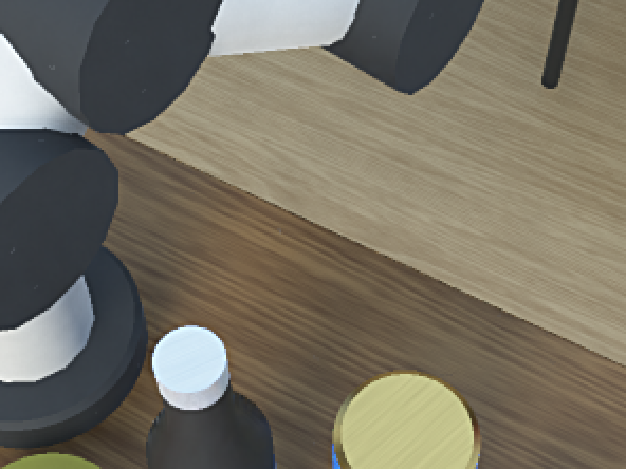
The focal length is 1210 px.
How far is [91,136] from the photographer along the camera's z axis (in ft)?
2.760

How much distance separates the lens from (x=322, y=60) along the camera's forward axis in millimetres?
1936

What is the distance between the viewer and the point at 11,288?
580 mm

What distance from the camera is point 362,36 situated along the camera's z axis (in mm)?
669

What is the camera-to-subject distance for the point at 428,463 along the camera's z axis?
59.6 centimetres

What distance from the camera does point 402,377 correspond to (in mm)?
620
